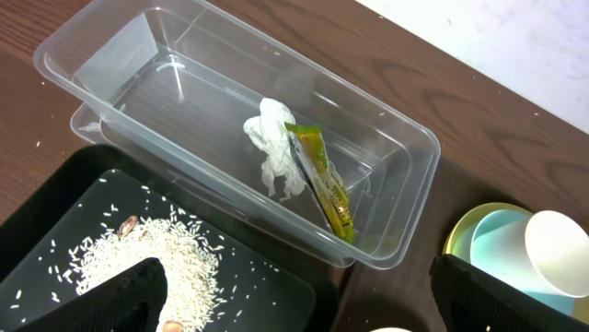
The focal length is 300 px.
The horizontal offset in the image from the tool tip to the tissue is 33 mm to the left.
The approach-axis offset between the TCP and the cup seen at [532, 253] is 130 mm.
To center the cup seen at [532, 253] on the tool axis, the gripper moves 207 mm to the right and 110 mm down.
